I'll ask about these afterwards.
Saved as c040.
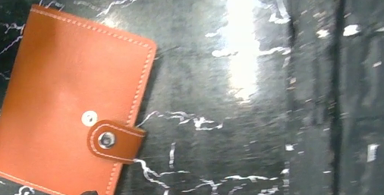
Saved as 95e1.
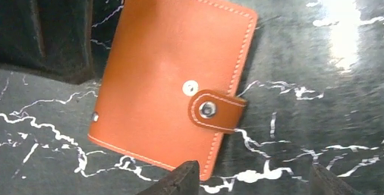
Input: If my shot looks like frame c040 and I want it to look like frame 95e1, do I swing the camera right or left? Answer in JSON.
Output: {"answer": "left"}
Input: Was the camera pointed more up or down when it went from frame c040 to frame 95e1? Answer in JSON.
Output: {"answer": "down"}
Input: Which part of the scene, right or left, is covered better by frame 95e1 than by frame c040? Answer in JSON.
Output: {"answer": "left"}
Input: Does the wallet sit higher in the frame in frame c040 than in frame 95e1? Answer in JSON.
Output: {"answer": "no"}
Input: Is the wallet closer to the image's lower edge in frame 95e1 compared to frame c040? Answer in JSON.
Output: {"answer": "no"}
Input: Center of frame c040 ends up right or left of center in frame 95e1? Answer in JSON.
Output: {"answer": "right"}
